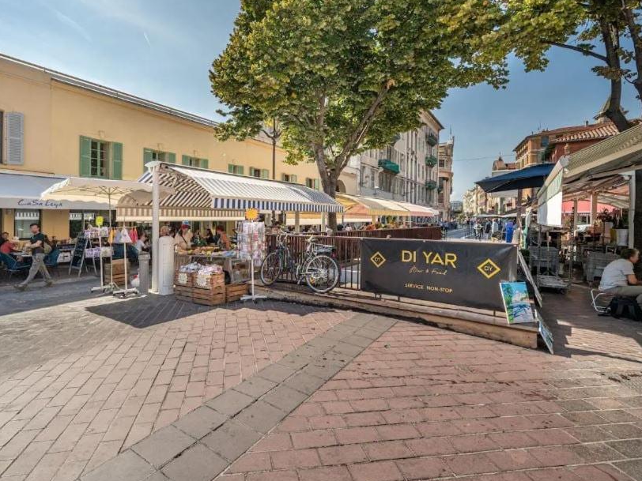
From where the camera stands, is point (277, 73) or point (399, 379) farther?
point (277, 73)

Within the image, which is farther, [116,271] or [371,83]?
[371,83]

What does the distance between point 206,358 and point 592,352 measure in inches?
195

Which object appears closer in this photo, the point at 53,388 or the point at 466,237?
the point at 53,388

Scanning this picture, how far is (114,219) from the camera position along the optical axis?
50.1 feet

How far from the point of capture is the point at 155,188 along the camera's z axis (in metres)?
7.80

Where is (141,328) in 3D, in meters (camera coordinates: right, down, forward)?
(-2.83, 1.38, 5.19)

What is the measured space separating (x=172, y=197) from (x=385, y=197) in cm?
2992

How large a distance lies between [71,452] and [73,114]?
15.1 metres

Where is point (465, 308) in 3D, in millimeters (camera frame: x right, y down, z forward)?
(2437, 1154, 5798)

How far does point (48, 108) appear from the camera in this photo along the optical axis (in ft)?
40.7

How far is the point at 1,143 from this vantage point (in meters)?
11.3

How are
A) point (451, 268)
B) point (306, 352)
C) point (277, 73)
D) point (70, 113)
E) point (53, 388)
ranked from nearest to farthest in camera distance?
point (53, 388), point (306, 352), point (451, 268), point (277, 73), point (70, 113)

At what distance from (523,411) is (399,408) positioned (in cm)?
109

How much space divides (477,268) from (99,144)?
1566cm

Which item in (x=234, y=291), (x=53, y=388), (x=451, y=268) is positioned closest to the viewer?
(x=53, y=388)

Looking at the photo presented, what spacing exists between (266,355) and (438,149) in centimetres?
7621

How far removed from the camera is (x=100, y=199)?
10.2 m

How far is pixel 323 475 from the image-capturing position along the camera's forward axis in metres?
2.23

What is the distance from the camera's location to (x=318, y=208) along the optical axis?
11275mm

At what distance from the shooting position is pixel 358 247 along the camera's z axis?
6.84m

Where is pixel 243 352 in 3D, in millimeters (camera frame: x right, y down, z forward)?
(-1001, 1445, 4300)

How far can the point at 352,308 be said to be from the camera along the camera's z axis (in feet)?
21.1
